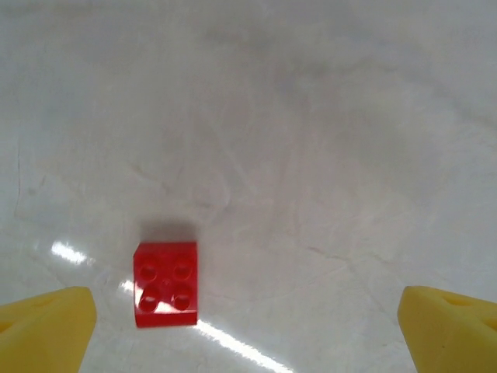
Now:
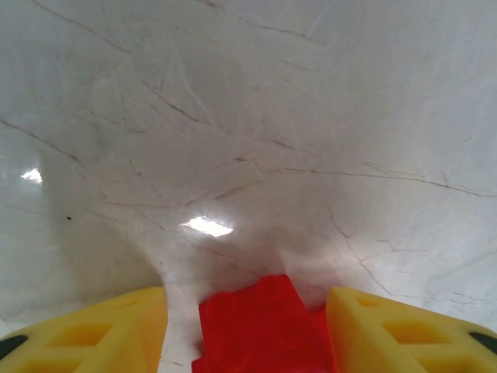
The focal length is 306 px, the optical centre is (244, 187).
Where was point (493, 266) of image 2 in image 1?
out of view
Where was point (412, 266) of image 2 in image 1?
out of view
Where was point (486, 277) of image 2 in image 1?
out of view
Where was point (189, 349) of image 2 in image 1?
out of view
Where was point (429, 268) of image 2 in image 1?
out of view
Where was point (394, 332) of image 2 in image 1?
on the gripper
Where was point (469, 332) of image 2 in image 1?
on the gripper
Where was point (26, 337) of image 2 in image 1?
on the gripper
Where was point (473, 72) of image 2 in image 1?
out of view
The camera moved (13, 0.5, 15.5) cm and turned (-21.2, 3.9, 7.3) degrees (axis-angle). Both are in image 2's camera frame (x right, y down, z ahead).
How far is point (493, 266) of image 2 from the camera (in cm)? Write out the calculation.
Same point in image 1: out of view, so can't triangulate
Estimated depth ≈ 13.7 cm
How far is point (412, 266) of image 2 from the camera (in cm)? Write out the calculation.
Same point in image 1: out of view, so can't triangulate
Estimated depth ≈ 12.1 cm
